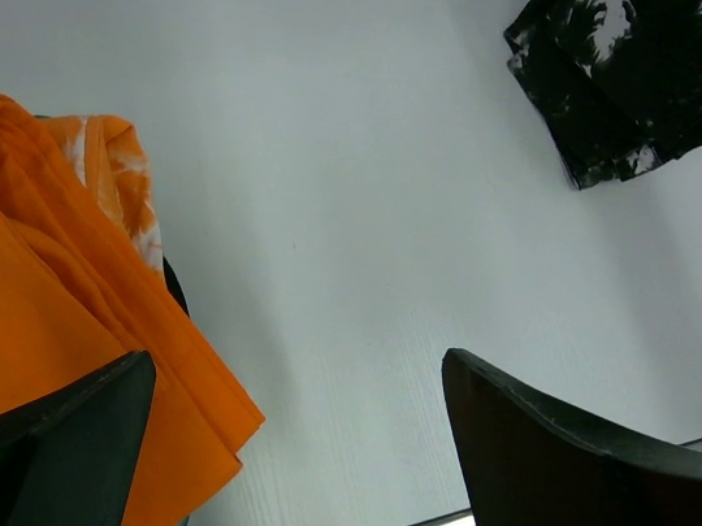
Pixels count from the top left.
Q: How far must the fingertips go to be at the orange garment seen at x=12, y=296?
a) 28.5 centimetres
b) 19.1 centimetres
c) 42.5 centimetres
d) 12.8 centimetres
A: b
